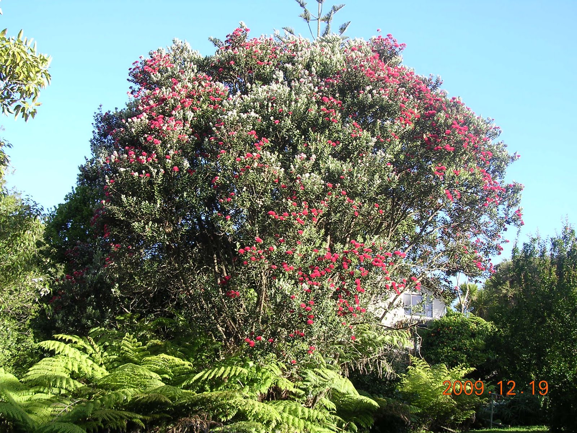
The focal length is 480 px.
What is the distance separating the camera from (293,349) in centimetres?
771

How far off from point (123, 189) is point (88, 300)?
2.69 metres

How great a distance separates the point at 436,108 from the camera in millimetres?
10594

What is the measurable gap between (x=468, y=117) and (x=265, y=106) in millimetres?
4595

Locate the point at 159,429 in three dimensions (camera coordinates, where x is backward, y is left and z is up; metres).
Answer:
(-7.29, 1.98, -3.25)

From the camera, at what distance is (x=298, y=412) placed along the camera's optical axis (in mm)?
7445

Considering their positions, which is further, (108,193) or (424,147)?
(424,147)

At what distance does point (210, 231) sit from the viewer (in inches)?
376

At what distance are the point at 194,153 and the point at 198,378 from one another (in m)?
4.18

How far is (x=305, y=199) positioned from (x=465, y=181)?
11.7ft

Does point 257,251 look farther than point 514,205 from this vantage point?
No

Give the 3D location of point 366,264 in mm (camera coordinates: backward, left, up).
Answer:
(-8523, -1396, -861)

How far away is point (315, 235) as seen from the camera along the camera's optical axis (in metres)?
8.08

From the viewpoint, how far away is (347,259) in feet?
27.7

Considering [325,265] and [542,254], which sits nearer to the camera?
[325,265]

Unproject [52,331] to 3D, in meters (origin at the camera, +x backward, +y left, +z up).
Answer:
(-9.90, 4.89, -2.38)

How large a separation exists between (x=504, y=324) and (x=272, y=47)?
26.3 feet

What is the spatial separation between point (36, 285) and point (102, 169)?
120 inches

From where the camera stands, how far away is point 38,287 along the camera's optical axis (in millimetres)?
9852

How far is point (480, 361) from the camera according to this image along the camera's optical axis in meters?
13.9

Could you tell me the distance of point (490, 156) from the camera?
10406 mm
